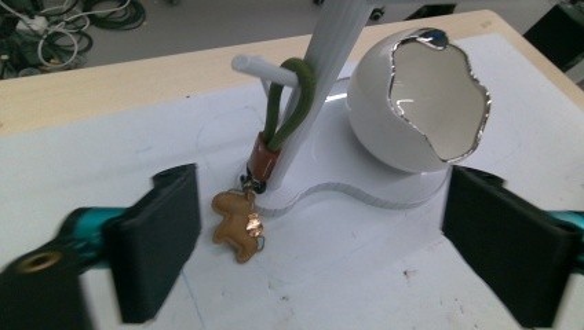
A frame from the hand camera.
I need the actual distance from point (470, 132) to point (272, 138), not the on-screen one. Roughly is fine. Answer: I get 21 cm.
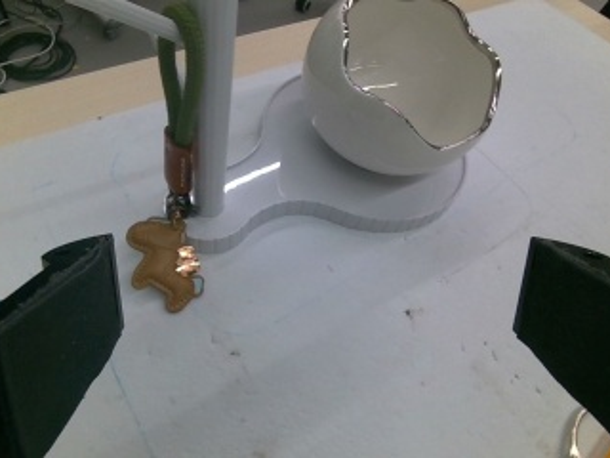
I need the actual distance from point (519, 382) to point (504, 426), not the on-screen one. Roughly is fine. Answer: I get 3 cm.
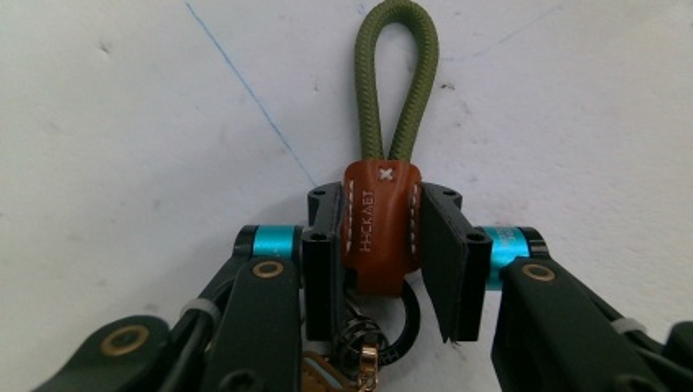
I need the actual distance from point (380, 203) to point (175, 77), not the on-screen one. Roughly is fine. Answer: I get 9 cm.
